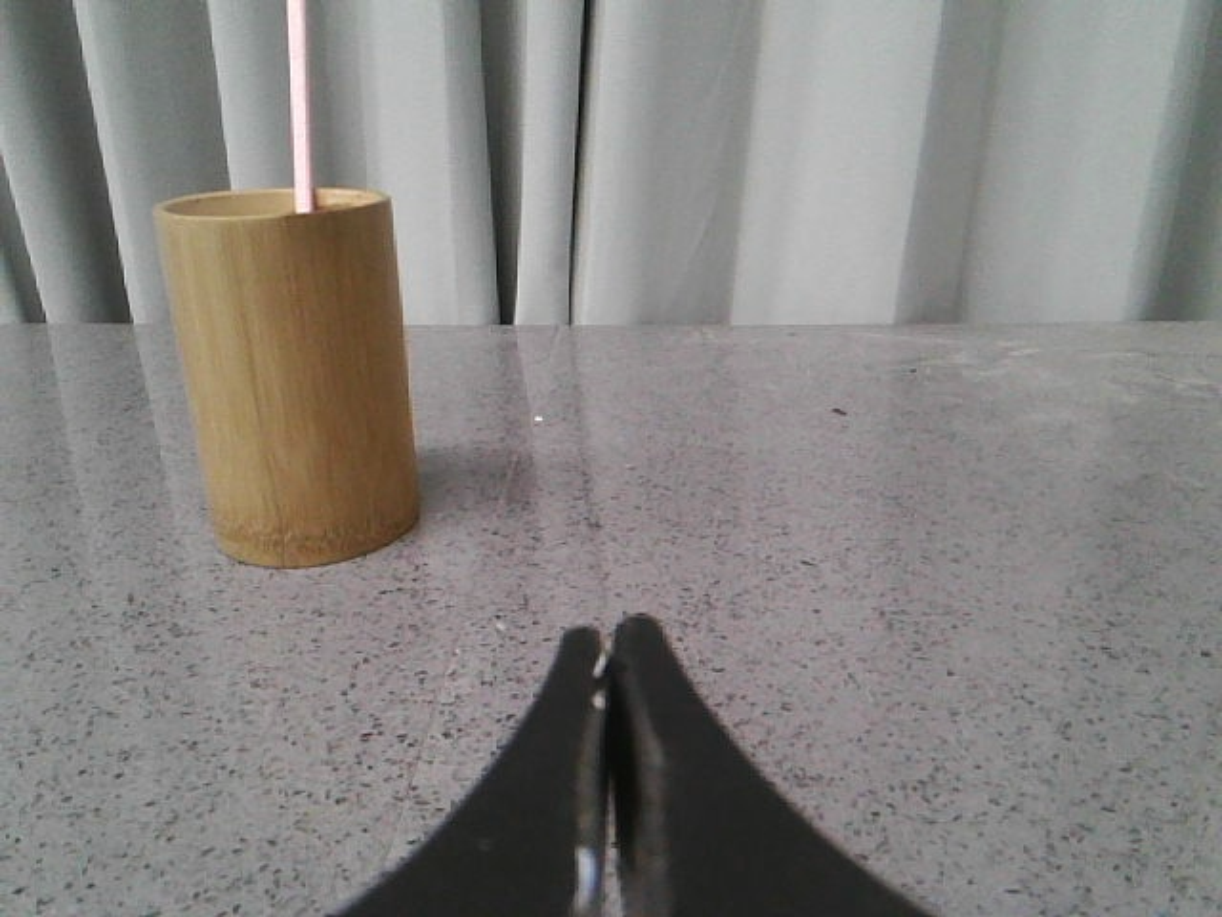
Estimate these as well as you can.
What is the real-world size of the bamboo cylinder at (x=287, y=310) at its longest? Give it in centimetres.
approximately 14.7 cm
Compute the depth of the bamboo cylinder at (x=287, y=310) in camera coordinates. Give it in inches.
approximately 12.3 in
